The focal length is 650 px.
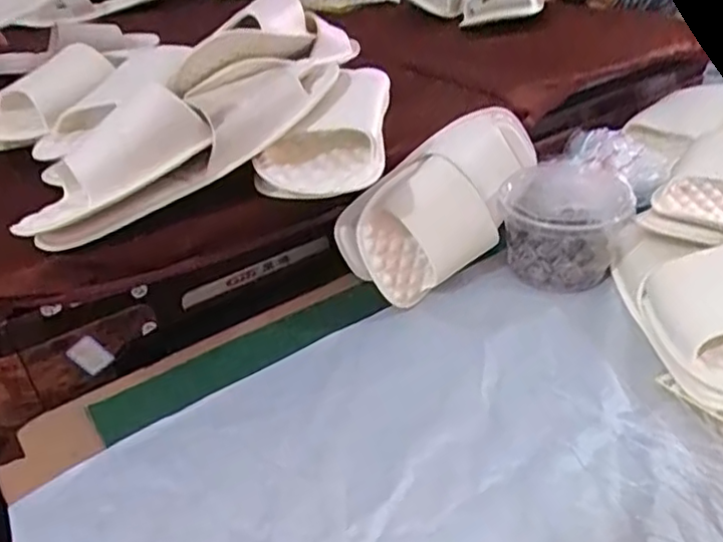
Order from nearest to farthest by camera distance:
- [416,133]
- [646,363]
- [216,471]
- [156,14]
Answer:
[216,471], [646,363], [416,133], [156,14]

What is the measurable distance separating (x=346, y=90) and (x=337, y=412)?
25.5 cm

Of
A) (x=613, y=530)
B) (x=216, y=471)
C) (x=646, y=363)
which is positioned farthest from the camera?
(x=646, y=363)

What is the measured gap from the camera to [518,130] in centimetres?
66.7

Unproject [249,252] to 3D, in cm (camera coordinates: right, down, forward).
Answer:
(-9.5, -1.6, 55.0)

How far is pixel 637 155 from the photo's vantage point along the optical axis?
2.295ft

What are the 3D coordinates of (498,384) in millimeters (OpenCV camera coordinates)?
(103, 86, 490)

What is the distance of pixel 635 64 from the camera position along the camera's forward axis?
2.416 feet

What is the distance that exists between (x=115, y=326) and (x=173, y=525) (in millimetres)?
175

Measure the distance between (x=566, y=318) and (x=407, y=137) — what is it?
0.222 m

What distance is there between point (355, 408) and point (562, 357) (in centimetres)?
17.0

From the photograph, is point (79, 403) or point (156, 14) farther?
point (156, 14)

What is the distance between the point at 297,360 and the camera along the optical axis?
51.6 centimetres

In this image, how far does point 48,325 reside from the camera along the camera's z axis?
477mm

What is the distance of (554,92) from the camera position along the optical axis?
69.9cm

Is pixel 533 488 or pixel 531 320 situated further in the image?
pixel 531 320

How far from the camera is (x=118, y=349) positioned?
1.705 feet

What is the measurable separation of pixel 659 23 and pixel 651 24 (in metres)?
0.015

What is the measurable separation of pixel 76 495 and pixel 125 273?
16.0cm

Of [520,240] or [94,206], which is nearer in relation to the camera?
[94,206]

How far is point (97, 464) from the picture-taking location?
442mm

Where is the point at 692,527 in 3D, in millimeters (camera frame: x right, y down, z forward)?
(191, 148, 377)

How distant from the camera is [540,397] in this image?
0.475m
